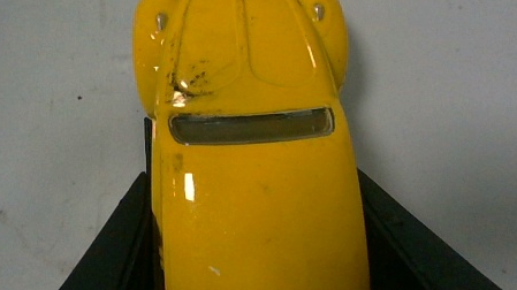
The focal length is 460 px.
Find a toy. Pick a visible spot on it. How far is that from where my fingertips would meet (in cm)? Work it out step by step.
Where the fingertips would meet: pixel (228, 181), depth: about 10.0 cm
Toy: pixel (242, 54), depth: about 9.0 cm
Ahead = object depth - fingertip depth = 9.0 - 10.0 = -1.0 cm
Right of the fingertips: about 0.2 cm
Down from the fingertips: about -2.7 cm
Distance = sqrt(ahead^2 + right^2 + down^2) = sqrt((-1.0)^2 + 0.2^2 + (-2.7)^2) = 2.9 cm
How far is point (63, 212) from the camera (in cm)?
11.5
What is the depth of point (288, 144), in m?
0.08
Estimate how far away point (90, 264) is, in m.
0.07
